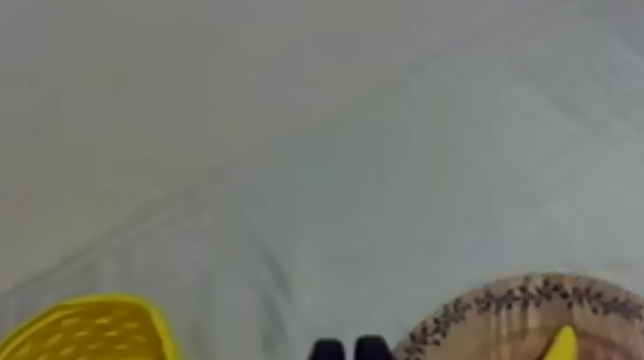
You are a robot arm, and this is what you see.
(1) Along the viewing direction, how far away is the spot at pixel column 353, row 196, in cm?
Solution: 64.2 centimetres
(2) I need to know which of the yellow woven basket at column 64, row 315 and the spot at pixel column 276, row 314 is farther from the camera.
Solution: the spot at pixel column 276, row 314
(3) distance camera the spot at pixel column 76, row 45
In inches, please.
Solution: 20.6 inches
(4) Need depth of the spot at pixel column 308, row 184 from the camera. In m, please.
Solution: 0.661 metres
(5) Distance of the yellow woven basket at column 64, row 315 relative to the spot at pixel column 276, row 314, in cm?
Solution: 20.5 centimetres
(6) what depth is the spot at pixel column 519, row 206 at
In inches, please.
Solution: 23.7 inches
